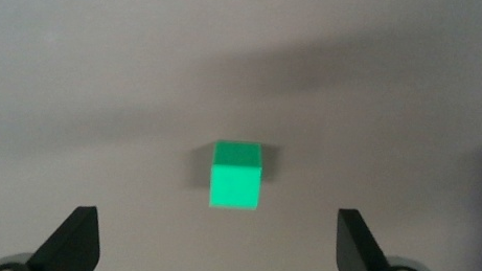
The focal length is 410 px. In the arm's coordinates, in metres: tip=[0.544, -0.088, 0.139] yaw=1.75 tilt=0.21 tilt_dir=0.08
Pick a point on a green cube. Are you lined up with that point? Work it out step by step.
Green cube: pixel (236, 160)
Spot straight below the gripper: (232, 115)
Error right in the picture ~ 0.003 m
Error up in the picture ~ -0.026 m
Picture right, in the arm's axes = (cos(yaw), sin(yaw)) = (cos(1.75), sin(1.75)) = (-0.178, 0.984)
Picture up, in the arm's axes = (-sin(yaw), cos(yaw)) = (-0.984, -0.178)
Move = error right * picture right + error up * picture up = 0.003 * (-0.178, 0.984) + (-0.026) * (-0.984, -0.178) = (0.025, 0.008) m
Target = tip + move = (0.544, -0.088) + (0.025, 0.008) = (0.569, -0.080) m
Length of the move = sqrt(0.025**2 + 0.008**2) = 0.026 m
Lined up (within 0.02 m)? 0.026 >= 0.02, so no
